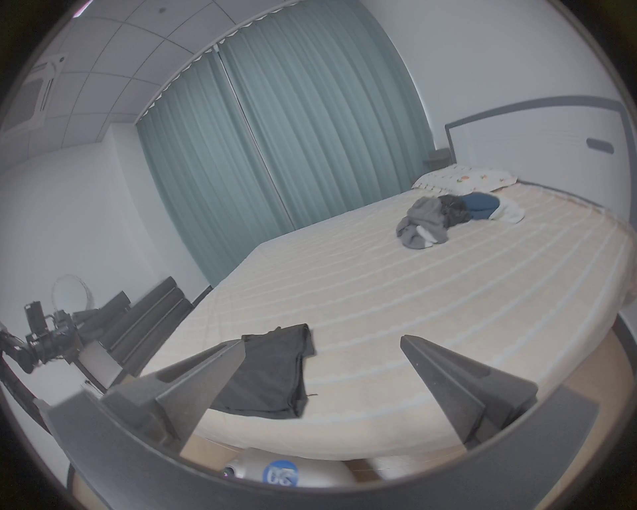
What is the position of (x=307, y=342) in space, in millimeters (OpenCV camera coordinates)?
(-25, 202, 377)

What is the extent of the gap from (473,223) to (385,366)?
62.8 cm

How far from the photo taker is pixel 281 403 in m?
0.259

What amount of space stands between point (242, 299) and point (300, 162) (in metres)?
1.425

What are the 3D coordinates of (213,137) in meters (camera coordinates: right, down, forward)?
(-1.160, -1.314, 1.495)

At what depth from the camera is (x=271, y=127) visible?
1438mm

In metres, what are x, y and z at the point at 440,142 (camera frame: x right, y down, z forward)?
(1.172, -1.085, 1.241)

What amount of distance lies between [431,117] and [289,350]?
6.816 feet

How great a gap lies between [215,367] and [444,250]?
615 millimetres

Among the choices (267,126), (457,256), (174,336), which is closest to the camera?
(457,256)

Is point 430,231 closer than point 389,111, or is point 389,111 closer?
point 430,231

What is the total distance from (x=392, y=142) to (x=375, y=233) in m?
1.250

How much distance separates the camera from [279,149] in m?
1.538

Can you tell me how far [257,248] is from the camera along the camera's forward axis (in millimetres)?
1547

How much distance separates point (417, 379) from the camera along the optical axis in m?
0.220

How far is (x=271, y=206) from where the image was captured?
5.916 ft

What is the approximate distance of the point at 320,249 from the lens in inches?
35.04

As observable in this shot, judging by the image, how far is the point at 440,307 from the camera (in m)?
0.320

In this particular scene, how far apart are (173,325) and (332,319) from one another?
7.434ft

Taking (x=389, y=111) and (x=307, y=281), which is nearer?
(x=307, y=281)

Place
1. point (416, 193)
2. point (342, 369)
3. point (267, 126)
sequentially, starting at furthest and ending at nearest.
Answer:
point (267, 126), point (416, 193), point (342, 369)

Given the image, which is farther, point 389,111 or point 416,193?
point 389,111

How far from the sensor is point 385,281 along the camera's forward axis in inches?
18.79
